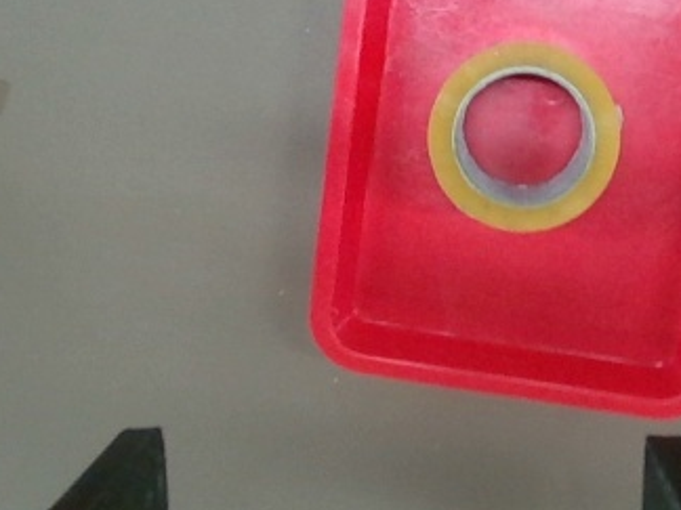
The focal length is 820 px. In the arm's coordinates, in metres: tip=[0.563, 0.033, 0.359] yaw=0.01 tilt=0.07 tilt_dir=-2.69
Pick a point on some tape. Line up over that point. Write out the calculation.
Tape: pixel (509, 206)
Going straight down, the gripper lands at: (479, 170)
Offset right in the picture ≈ 0.019 m
Offset up in the picture ≈ -0.021 m
Picture right, in the arm's axes = (cos(yaw), sin(yaw)) = (cos(0.01), sin(0.01)) = (1.000, 0.010)
Picture up, in the arm's axes = (-sin(yaw), cos(yaw)) = (-0.010, 1.000)
Move = offset right × picture right + offset up × picture up = 0.019 × (1.000, 0.010) + (-0.021) × (-0.010, 1.000) = (0.019, -0.021) m
Target = tip + move = (0.563, 0.033) + (0.019, -0.021) = (0.582, 0.012) m
Distance to move = √(0.019² + (-0.021)²) = 0.028 m
Lined up already (within 0.02 m)? 0.028 ≥ 0.02, so no
